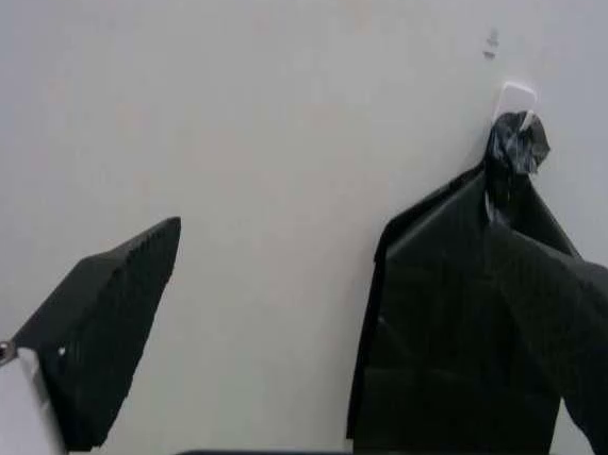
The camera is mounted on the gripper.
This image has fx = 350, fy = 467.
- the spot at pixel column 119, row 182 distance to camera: 47.5 centimeters
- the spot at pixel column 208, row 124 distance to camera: 46.8 centimeters
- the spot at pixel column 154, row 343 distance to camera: 51.6 centimeters
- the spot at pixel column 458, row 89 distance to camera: 47.3 centimeters
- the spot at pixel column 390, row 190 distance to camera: 49.3 centimeters
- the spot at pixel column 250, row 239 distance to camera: 49.7 centimeters
